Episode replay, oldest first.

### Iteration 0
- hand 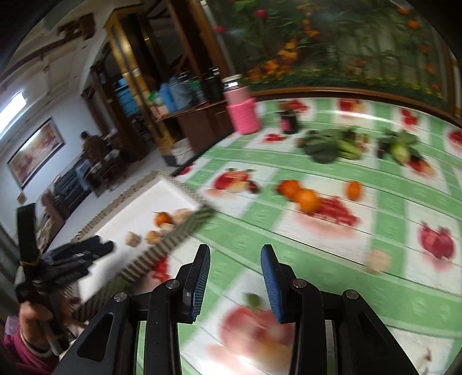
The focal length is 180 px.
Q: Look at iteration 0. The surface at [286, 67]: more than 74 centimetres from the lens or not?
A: yes
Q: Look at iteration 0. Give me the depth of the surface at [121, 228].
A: 34.1 centimetres

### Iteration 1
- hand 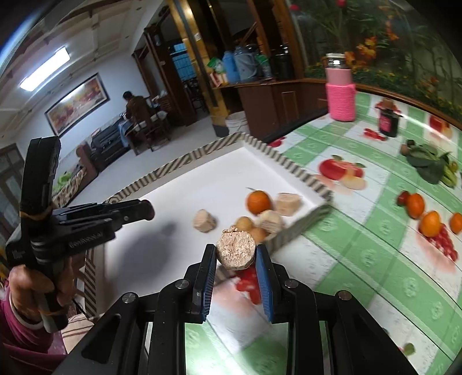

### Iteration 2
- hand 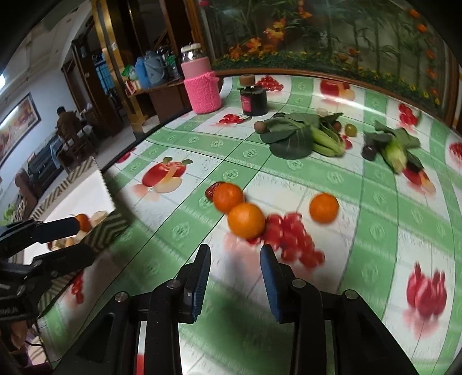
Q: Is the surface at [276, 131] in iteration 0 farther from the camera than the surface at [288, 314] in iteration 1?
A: yes
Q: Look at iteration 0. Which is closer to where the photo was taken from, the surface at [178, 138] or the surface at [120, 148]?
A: the surface at [178, 138]

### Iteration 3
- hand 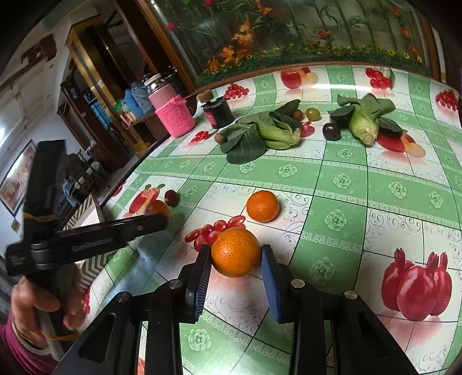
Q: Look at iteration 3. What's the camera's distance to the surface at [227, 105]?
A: 35.1 centimetres
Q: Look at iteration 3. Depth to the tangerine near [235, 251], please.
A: 10.6 centimetres
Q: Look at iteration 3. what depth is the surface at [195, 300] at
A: 7.2 centimetres
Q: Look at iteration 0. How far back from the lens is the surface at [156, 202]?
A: 37.0 centimetres
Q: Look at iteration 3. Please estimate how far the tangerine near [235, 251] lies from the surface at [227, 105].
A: 35.1 centimetres
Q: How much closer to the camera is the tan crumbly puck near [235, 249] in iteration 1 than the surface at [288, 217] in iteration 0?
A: 13.2 centimetres
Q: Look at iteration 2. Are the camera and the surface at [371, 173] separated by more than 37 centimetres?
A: no
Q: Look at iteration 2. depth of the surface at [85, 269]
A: 16.9 centimetres
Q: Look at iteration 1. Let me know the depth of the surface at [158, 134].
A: 302.6 centimetres
